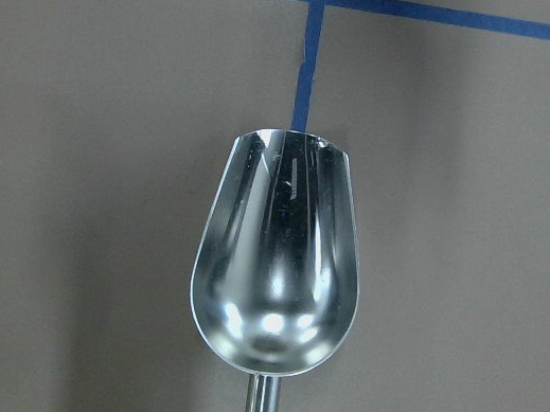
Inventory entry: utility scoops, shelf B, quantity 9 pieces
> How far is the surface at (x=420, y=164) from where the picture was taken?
roughly 32.0 centimeters
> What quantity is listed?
The listed quantity is 9 pieces.
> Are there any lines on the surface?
Yes, there are blue lines, one running across the top right and another coming down from it.
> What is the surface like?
It is a plain, flat, grey-brown surface.
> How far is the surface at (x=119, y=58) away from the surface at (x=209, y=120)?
roughly 7.0 centimeters
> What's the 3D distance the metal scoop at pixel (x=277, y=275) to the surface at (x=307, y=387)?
roughly 8.9 centimeters
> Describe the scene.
A shiny silver metal scoop lies on a plain grey-brown surface, with its handle running off the bottom of the photo. Blue lines mark the surface near the top, and bright reflections show inside the scoop.
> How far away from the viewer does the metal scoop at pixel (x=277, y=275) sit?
roughly 29.1 centimeters
